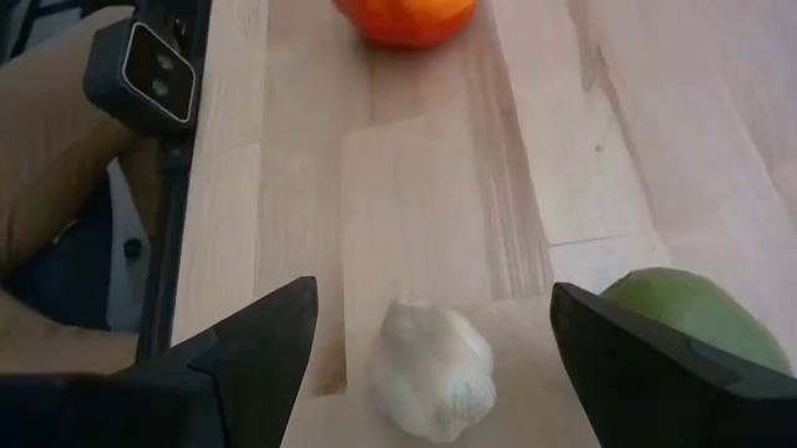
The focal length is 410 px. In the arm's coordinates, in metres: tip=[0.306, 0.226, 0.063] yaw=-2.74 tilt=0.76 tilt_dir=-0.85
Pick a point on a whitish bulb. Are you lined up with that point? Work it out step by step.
Whitish bulb: pixel (433, 368)
Spot straight below the gripper: (462, 316)
Error right in the picture ≈ -0.010 m
Error up in the picture ≈ -0.019 m
Picture right, in the arm's axes = (cos(yaw), sin(yaw)) = (cos(-2.74), sin(-2.74)) = (-0.920, -0.391)
Picture up, in the arm's axes = (-sin(yaw), cos(yaw)) = (0.391, -0.920)
Move = error right · picture right + error up · picture up = -0.010 · (-0.920, -0.391) + (-0.019) · (0.391, -0.920) = (0.002, 0.021) m
Goal = tip + move = (0.306, 0.226) + (0.002, 0.021) = (0.308, 0.247) m
Distance to move = √(0.002² + 0.021²) = 0.021 m
Lined up (within 0.02 m)? 0.021 ≥ 0.02, so no
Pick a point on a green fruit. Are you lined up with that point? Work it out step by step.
Green fruit: pixel (694, 320)
Spot straight below the gripper: (462, 316)
Error right in the picture ≈ 0.070 m
Error up in the picture ≈ -0.005 m
Picture right, in the arm's axes = (cos(yaw), sin(yaw)) = (cos(-2.74), sin(-2.74)) = (-0.920, -0.391)
Picture up, in the arm's axes = (-sin(yaw), cos(yaw)) = (0.391, -0.920)
Move = error right · picture right + error up · picture up = 0.070 · (-0.920, -0.391) + (-0.005) · (0.391, -0.920) = (-0.066, -0.023) m
Goal = tip + move = (0.306, 0.226) + (-0.066, -0.023) = (0.240, 0.203) m
Distance to move = √((-0.066)² + (-0.023)²) = 0.070 m
Lined up (within 0.02 m)? 0.070 ≥ 0.02, so no
